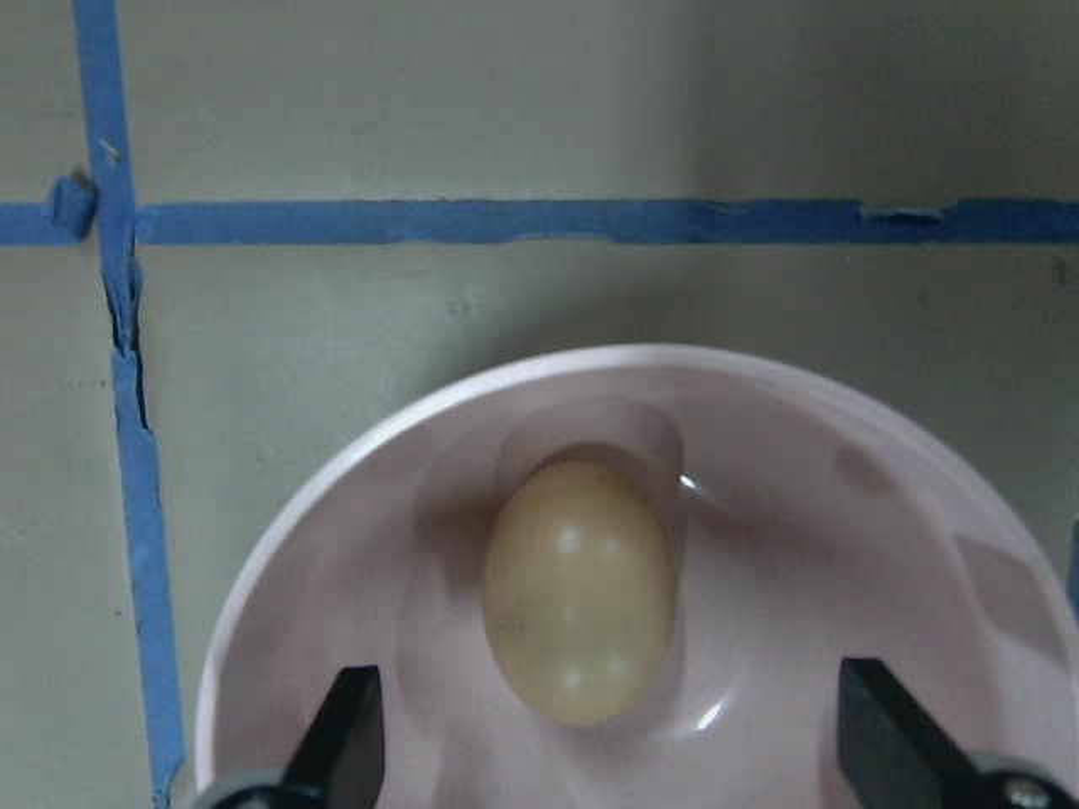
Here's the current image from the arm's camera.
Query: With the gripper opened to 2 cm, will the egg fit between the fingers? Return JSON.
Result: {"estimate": false}
